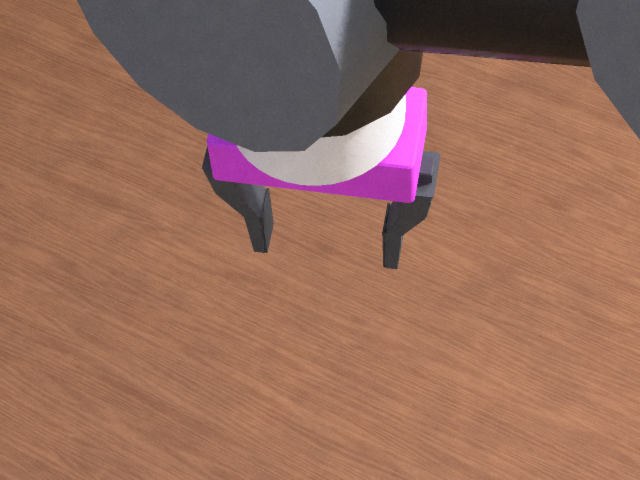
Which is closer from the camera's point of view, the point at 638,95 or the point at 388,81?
the point at 638,95

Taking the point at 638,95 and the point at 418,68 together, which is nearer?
the point at 638,95

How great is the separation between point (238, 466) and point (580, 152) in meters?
0.637

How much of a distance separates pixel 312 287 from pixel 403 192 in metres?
1.574

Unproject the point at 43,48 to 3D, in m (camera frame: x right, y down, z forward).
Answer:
(-0.410, -0.284, 2.618)

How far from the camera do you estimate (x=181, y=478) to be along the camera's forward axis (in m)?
2.073

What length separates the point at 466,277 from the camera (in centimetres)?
221.7

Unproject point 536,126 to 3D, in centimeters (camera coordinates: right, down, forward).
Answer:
(29.1, -15.3, 237.5)

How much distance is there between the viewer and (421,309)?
2.193 m

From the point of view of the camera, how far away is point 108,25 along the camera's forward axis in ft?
1.878

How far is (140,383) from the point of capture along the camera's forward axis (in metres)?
2.175

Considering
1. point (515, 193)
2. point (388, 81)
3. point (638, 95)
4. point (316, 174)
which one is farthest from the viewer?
point (515, 193)

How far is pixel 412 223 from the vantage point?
70.6cm

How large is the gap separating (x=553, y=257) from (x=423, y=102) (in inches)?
61.91

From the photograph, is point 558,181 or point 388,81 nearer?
point 388,81

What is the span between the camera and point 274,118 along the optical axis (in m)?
0.555

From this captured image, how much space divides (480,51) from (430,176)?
15.7 centimetres

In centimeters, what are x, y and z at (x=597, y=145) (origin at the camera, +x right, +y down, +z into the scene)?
(36.7, -12.5, 233.6)

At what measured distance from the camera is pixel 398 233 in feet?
2.351

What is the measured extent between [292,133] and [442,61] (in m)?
1.949

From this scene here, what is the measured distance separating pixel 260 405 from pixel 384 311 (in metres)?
0.201

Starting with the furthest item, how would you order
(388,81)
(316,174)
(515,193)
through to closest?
(515,193) > (316,174) > (388,81)

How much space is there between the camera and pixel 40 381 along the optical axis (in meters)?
2.199
